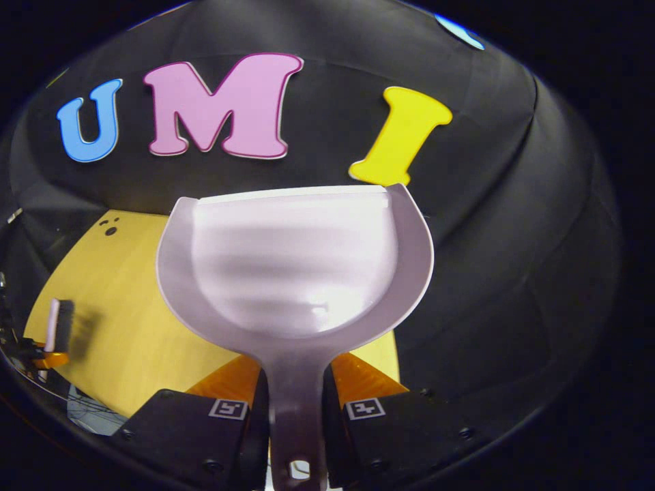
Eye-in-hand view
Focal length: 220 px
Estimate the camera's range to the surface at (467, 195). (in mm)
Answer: approx. 526 mm
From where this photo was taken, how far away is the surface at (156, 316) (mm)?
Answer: approx. 365 mm
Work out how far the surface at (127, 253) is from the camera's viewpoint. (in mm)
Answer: approx. 454 mm
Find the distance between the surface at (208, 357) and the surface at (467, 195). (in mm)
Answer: approx. 800 mm
